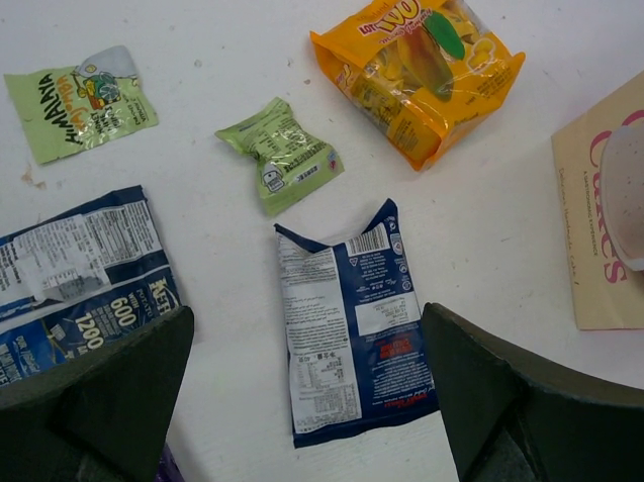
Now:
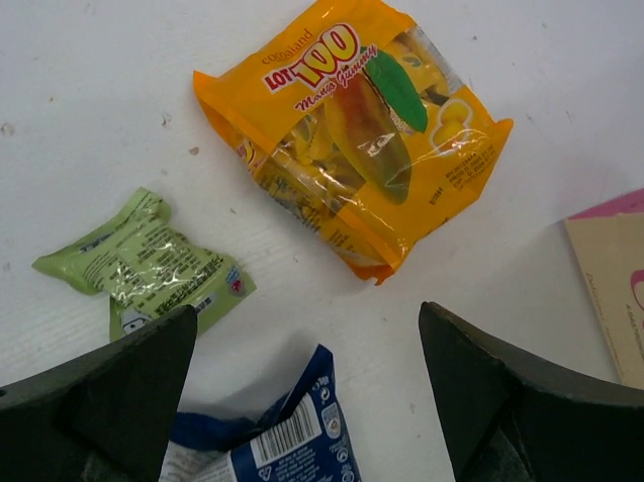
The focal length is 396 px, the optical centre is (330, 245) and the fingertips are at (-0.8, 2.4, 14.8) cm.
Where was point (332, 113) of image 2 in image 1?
[402, 46]
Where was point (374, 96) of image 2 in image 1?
[429, 39]
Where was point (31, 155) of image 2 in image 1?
[210, 78]
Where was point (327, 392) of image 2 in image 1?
[393, 225]
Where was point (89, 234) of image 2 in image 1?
[245, 120]
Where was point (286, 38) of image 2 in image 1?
[371, 8]
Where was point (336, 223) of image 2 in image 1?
[403, 113]
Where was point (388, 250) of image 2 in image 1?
[438, 126]
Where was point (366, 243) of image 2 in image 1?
[423, 125]
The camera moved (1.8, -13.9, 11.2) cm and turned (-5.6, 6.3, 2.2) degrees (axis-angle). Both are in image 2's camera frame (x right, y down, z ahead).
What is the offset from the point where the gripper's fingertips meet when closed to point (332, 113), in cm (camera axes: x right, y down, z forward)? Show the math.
Match in image 1: (402, 46)
Lens distortion: small
Corrected for the turn = (402, 46) rotated by (5.6, -6.3, -2.2) degrees = (352, -4)
Disparity in y = -4 - 113 = -117 px
Pixels from centre = -4 - 245 = -249 px
Depth = (focal length * move down - pixels from centre * move ahead) / disparity = (396 * (-13.9) - (-249) * 11.2) / (-117) = (-5504.4 - (-2788.8)) / (-117) = -2715.6 / (-117) = 23.2 cm
Right of the camera = (x - centre x) * depth / focal length = (332 - 330) * 23.2 / 396 = 0.1 cm
Down from the camera = (y - centre y) * depth / focal length = (113 - 245) * 23.2 / 396 = -7.7 cm
From the fingertips = (right, down, depth) - fingertips = (0.1, -7.7, 23.2) - (-0.8, 2.4, 14.8) = (0.9, -10.1, 8.4) cm
Between the fingers? no
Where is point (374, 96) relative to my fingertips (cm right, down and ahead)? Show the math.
Match in image 1: (429, 39)
Lens distortion: small
Corrected for the turn = (429, 39) rotated by (5.6, -6.3, -2.2) degrees = (379, -11)
Disparity in y = -11 - 96 = -107 px
Pixels from centre = -11 - 245 = -256 px
Depth = (focal length * move down - pixels from centre * move ahead) / disparity = (396 * (-13.9) - (-256) * 11.2) / (-107) = (-5504.4 - (-2867.2)) / (-107) = -2637.2 / (-107) = 24.6 cm
Right of the camera = (x - centre x) * depth / focal length = (374 - 330) * 24.6 / 396 = 2.7 cm
Down from the camera = (y - centre y) * depth / focal length = (96 - 245) * 24.6 / 396 = -9.3 cm
From the fingertips = (right, down, depth) - fingertips = (2.7, -9.3, 24.6) - (-0.8, 2.4, 14.8) = (3.5, -11.7, 9.8) cm
Between the fingers? no
